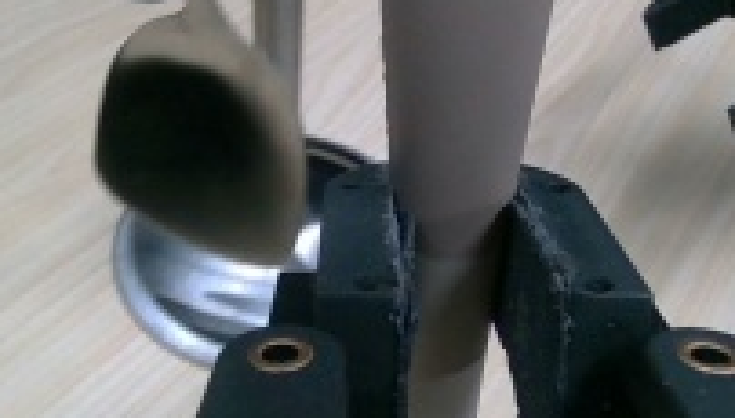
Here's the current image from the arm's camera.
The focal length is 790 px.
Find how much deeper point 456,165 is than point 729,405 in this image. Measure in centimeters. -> Close to 2.4cm.
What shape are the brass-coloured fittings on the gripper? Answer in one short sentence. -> The brass-coloured fittings are ring-shaped.
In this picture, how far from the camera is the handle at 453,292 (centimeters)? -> Depth: 10.1cm.
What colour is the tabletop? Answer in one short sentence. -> The tabletop is a light beige wood colour.
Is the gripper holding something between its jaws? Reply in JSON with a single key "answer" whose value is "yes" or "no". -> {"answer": "yes"}
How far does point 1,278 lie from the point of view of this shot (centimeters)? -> The depth is 35.0cm.
